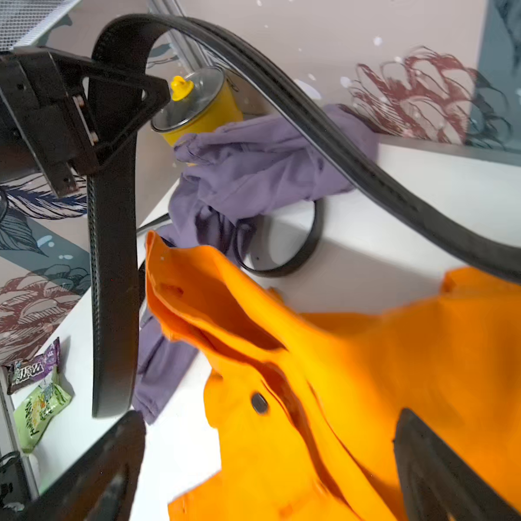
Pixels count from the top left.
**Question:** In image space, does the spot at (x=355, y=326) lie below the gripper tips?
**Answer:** No.

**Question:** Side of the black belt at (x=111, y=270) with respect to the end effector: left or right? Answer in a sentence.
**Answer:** From the hand's current position, the black belt at (x=111, y=270) is to the left.

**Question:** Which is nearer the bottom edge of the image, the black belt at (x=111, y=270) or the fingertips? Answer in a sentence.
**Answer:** The fingertips are closer to the bottom edge than the black belt at (x=111, y=270).

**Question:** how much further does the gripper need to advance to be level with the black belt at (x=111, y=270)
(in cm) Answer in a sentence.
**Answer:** Only counting the approach direction, the black belt at (x=111, y=270) is forward of the fingertip plane by 13.1 cm.

